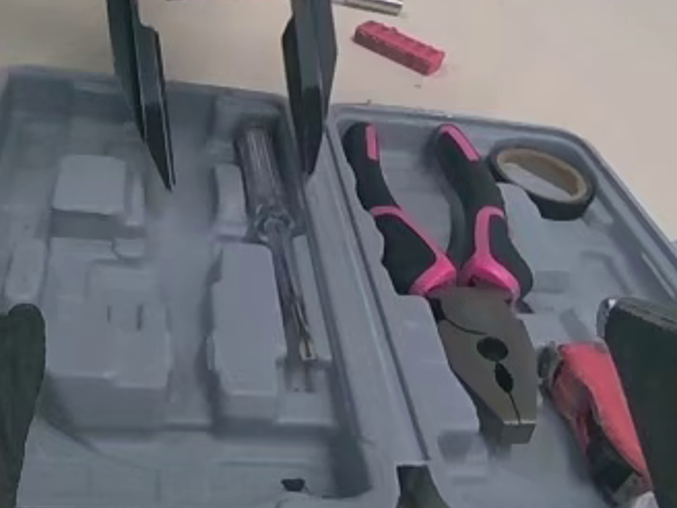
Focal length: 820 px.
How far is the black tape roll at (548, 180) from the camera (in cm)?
33.7
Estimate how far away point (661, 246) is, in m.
0.300
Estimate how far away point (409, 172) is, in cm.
32.0
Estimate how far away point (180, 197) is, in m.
0.283
